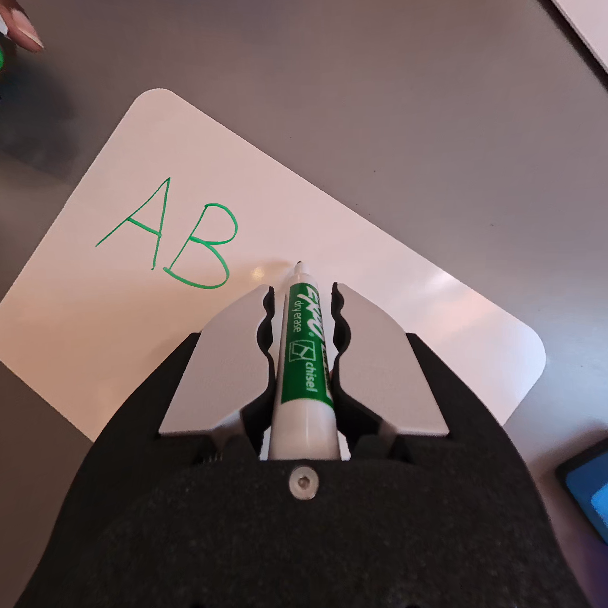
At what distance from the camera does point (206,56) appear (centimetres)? 18.1
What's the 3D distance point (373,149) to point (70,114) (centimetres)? 22.4
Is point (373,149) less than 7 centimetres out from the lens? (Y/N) N
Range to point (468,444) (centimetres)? 6.0
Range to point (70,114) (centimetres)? 19.1
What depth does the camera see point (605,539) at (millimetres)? 136
